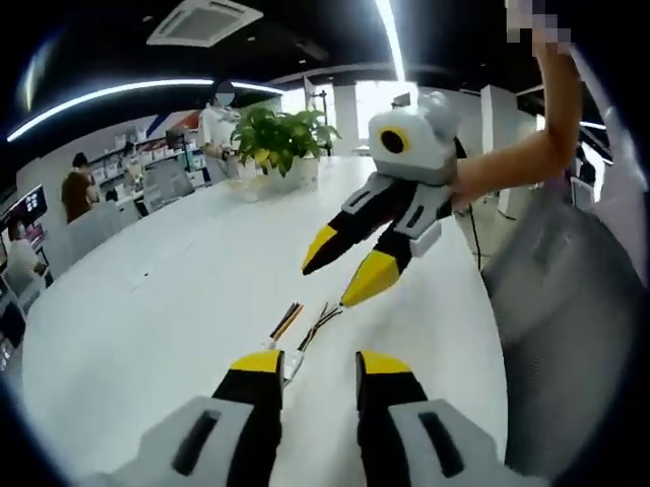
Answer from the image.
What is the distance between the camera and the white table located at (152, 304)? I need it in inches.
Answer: Maybe 10.1in.
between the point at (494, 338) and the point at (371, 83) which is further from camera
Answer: The point at (371, 83) is further.
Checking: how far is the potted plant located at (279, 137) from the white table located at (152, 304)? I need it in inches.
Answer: Straight line: 23.5in.
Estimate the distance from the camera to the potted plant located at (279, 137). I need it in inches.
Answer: Maybe 24.2in.
